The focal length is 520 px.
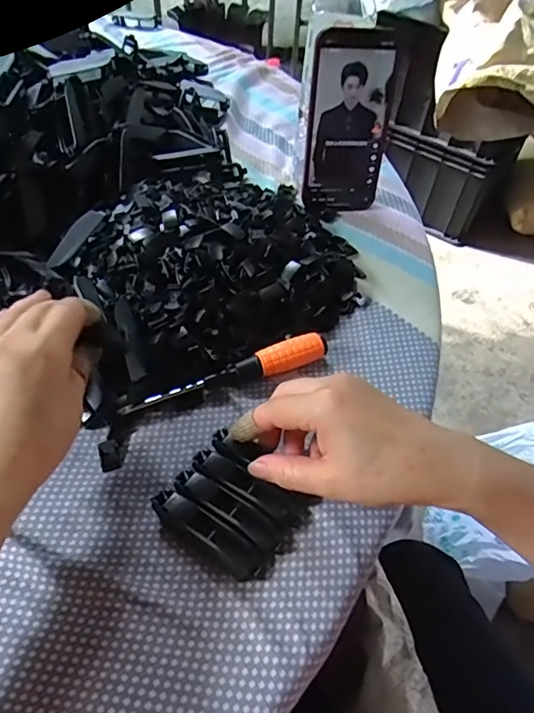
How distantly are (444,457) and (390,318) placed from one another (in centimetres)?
18.5

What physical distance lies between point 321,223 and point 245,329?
0.588 feet

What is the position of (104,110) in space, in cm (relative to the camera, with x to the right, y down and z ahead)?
(-16.5, -24.9, 52.8)

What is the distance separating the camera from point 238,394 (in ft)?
1.239

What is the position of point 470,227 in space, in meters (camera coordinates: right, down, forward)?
(0.743, -0.469, 1.895)

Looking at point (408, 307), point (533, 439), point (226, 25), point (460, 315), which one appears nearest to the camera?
point (408, 307)

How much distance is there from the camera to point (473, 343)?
1.566m

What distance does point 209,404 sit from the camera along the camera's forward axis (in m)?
0.373

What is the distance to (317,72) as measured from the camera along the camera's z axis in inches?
18.38

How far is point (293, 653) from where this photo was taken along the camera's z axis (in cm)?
27.5

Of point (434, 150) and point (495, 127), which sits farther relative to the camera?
point (434, 150)

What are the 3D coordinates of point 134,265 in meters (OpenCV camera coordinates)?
(-0.102, -0.070, 0.402)

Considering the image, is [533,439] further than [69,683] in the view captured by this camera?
Yes

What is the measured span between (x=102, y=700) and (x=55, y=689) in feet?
0.081

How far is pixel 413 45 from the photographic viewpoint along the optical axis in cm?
156.3

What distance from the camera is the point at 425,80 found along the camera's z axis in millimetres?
1608

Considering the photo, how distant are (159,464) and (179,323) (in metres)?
0.104

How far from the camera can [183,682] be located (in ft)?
0.865

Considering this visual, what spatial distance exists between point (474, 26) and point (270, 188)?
1.330 m

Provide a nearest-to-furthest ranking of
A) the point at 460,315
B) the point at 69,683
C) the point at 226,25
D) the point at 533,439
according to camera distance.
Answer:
the point at 69,683 < the point at 533,439 < the point at 460,315 < the point at 226,25

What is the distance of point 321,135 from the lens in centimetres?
50.0

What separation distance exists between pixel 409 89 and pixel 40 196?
1.562m

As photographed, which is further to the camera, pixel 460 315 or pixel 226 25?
pixel 226 25
